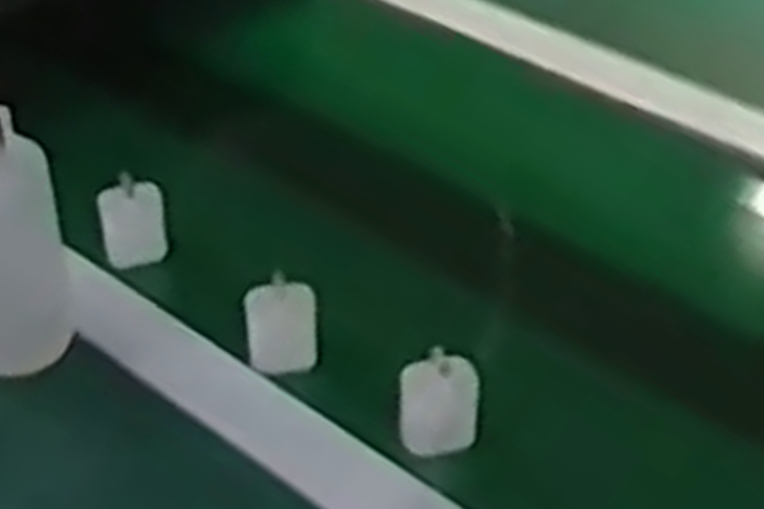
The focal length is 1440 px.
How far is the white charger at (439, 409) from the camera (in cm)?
81.9
